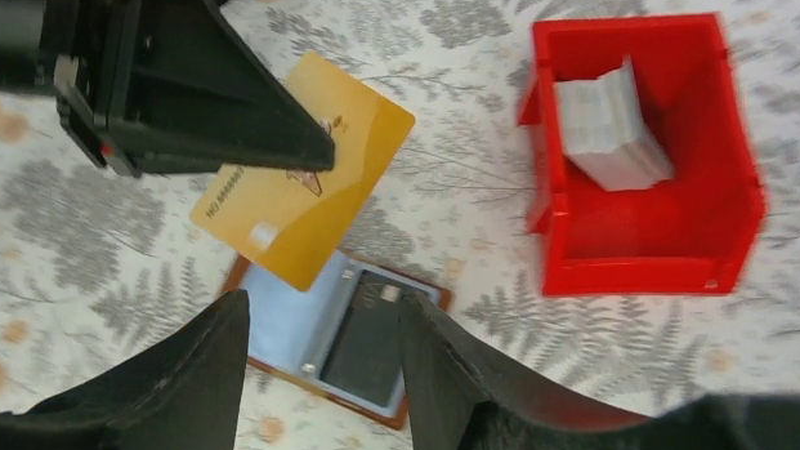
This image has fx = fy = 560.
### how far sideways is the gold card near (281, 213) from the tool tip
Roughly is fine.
Left by 16mm

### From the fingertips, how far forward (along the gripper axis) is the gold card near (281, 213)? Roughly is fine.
Roughly 62mm

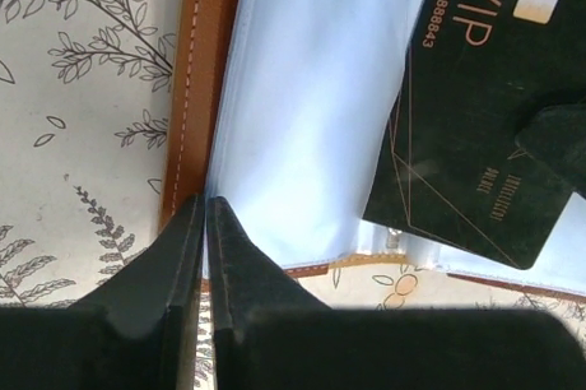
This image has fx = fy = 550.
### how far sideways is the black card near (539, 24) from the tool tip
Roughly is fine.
Right by 85mm

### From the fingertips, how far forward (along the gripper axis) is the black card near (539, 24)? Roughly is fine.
Roughly 29mm

